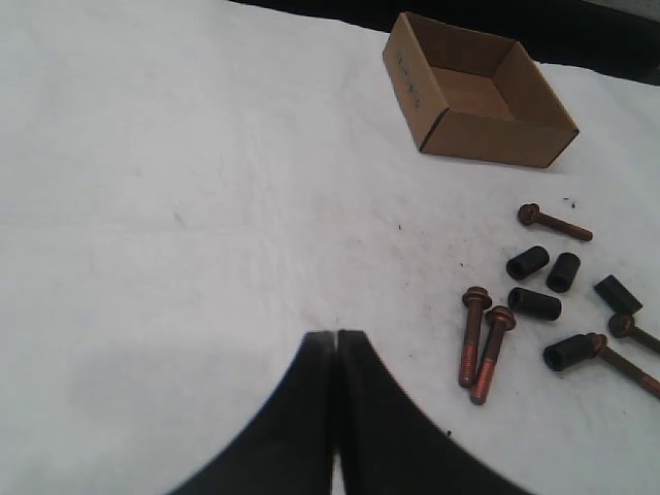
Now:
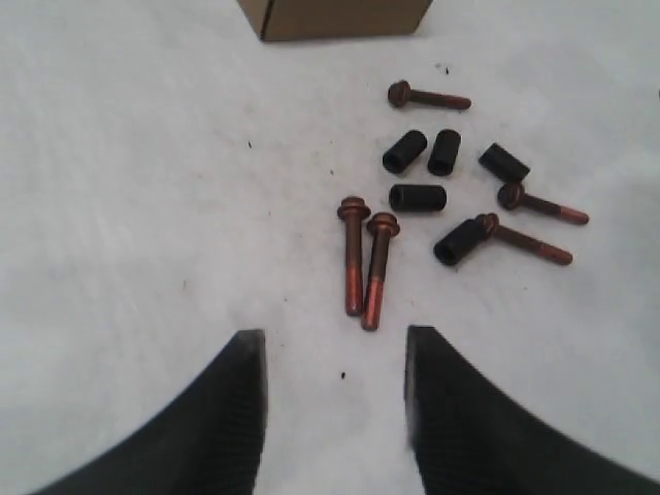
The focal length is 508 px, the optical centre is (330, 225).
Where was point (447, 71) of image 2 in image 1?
[573, 205]
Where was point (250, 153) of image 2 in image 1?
[398, 233]
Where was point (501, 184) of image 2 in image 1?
[613, 312]
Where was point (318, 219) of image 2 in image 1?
[445, 299]
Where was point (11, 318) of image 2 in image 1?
[217, 309]
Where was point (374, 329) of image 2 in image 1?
[481, 404]
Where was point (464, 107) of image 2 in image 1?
[586, 239]
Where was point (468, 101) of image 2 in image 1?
[590, 234]
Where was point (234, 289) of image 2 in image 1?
[372, 335]
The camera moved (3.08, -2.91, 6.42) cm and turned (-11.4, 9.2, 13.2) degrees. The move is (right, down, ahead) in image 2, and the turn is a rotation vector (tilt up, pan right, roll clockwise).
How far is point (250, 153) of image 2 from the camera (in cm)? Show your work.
Same point in image 1: (398, 233)
Lens distortion: small
With the camera's turn undone = (398, 233) rotated by (11.4, -9.2, -13.2) degrees = (305, 125)
Parallax in x = 305 − 250 = 55 px
Pixels from centre = 305 − 330 = -25 px
Depth = (focal length × move right − pixels from centre × move ahead) ÷ parallax = (508 × 3.08 − (-25) × 6.42) ÷ 55 = (1564.64 − (-160.5)) ÷ 55 = 1725.14 ÷ 55 = 31.4 cm
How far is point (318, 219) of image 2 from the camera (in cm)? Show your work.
Same point in image 1: (445, 299)
Lens distortion: small
With the camera's turn undone = (445, 299) rotated by (11.4, -9.2, -13.2) degrees = (364, 179)
Parallax in x = 364 − 318 = 46 px
Pixels from centre = 364 − 330 = 34 px
Depth = (focal length × move right − pixels from centre × move ahead) ÷ parallax = (508 × 3.08 − 34 × 6.42) ÷ 46 = (1564.64 − 218.28) ÷ 46 = 1346.36 ÷ 46 = 29.3 cm
